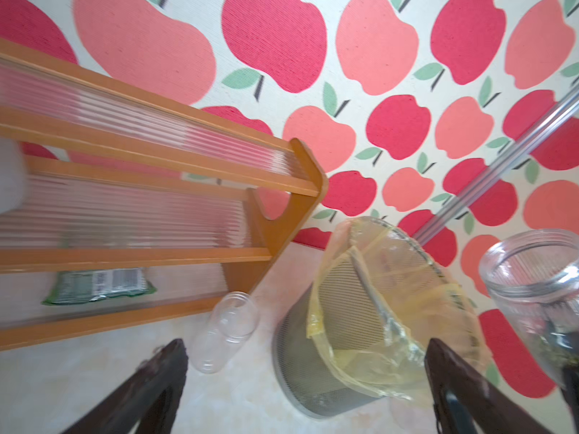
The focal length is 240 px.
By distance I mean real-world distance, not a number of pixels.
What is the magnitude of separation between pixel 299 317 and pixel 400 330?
215mm

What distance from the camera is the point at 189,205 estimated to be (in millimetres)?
382

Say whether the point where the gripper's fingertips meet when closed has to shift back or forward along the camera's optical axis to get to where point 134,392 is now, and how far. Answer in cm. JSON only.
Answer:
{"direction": "back", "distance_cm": 2.4}

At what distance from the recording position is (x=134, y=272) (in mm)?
384

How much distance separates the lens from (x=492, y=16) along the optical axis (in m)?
0.453

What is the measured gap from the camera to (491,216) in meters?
0.686

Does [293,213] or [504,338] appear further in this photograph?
[504,338]

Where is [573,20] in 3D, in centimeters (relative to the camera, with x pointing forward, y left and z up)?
(47.6, -61.9, 40.1)

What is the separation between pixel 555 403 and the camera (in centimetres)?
49.9

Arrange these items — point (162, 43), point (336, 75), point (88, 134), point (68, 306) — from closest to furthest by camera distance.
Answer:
point (88, 134) < point (68, 306) < point (162, 43) < point (336, 75)

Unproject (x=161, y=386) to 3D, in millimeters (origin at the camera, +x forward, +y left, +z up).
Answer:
(83, 41, -51)

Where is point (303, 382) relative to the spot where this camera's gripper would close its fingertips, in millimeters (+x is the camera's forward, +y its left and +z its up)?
(300, -17, -200)

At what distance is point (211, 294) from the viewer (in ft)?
1.552

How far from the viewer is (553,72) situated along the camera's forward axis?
1.779ft

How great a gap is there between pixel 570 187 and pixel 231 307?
83.0 cm

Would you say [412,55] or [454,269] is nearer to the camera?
[412,55]

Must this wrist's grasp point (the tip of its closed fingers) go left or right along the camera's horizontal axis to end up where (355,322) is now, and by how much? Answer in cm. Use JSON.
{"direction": "right", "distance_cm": 7.1}

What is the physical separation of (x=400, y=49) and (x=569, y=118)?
1.783 feet

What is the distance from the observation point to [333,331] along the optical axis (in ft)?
1.024

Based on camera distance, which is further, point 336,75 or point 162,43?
point 336,75

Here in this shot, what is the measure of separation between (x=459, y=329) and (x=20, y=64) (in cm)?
52.7

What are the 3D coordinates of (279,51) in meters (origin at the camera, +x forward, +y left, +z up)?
(0.422, 0.015, 0.271)

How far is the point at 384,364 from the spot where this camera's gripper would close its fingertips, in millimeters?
212

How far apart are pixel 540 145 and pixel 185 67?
901 mm

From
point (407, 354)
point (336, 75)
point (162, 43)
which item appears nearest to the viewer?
point (407, 354)

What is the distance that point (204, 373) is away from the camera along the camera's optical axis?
1.259 ft

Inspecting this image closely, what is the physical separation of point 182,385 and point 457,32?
667mm
